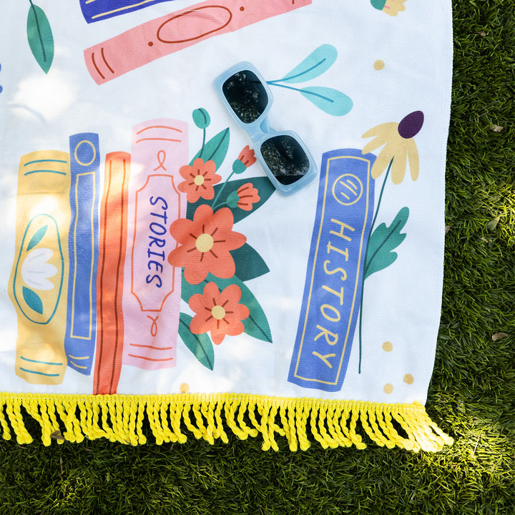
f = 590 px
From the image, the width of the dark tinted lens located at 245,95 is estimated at 5.2 centimeters.
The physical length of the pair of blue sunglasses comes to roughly 14.0 centimeters.
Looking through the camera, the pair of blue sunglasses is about 60.5 centimeters away.
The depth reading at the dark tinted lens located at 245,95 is 60.7 centimeters.
